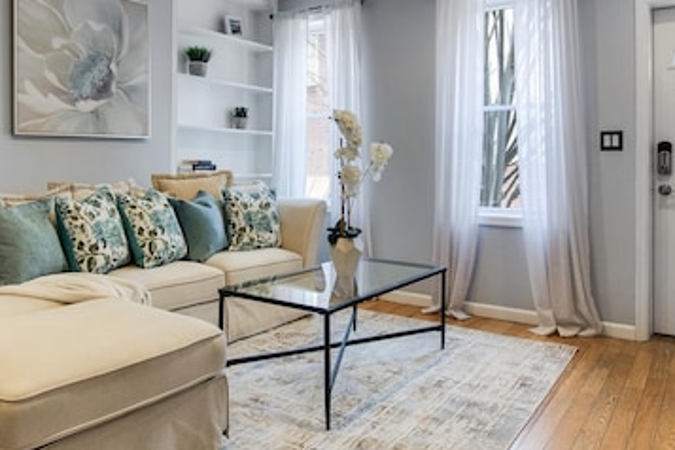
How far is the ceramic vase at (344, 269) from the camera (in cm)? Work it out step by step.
Opposite edges: (345, 237), (347, 299)
Real size ≈ 32.8 cm
Size in pixels = sqrt((347 - 345)^2 + (299 - 237)^2) = 62 px
Focal length ≈ 600 px
Depth = focal length * real size / size in pixels = 600 * 32.8 / 62 = 317.4 cm
